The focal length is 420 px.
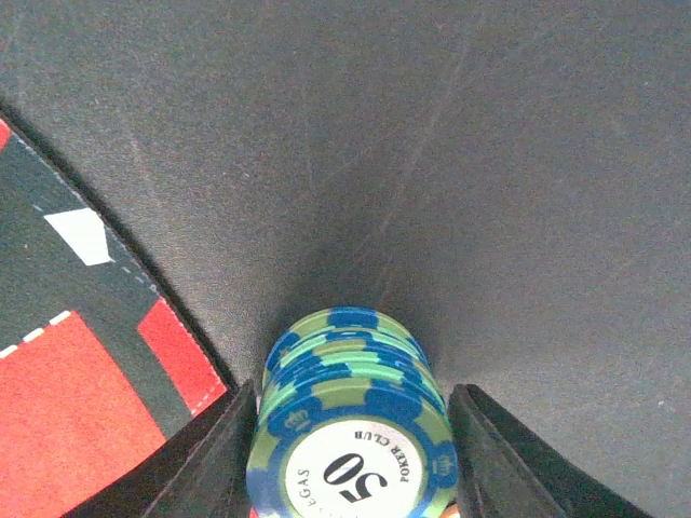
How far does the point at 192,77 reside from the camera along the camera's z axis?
0.270 feet

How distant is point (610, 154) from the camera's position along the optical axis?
9.1 cm

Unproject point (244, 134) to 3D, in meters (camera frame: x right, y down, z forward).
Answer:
(-0.020, -0.026, 0.086)

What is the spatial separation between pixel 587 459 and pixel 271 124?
0.12 metres

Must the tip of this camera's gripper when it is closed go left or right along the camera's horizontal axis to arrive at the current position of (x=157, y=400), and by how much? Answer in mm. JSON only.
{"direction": "left", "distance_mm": 46}

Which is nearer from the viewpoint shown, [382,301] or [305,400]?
[305,400]

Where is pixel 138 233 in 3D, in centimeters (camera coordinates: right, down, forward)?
(-4.3, -0.6, 9.0)

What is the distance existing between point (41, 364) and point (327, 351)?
67 millimetres

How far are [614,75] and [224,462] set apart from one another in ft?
0.35

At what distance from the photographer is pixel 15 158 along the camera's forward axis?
82 mm

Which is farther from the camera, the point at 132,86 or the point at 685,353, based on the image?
the point at 685,353

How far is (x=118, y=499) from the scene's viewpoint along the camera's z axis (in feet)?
0.17

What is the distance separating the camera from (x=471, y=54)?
0.276 ft

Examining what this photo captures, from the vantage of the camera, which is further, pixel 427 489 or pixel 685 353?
pixel 685 353

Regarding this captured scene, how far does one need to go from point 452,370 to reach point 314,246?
0.151 feet

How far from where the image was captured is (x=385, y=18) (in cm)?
8.1

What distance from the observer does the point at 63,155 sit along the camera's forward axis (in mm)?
85

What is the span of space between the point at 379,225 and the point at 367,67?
0.105ft

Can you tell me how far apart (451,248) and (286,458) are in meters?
0.06

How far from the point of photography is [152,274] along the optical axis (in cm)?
9.3

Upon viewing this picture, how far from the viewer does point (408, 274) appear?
0.315ft

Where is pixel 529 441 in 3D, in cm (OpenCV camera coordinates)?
(2.9, 2.8, 6.5)

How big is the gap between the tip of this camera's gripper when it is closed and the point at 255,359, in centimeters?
2.5

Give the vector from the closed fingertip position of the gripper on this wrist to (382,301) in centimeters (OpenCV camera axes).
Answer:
(0.7, -2.4, 0.2)
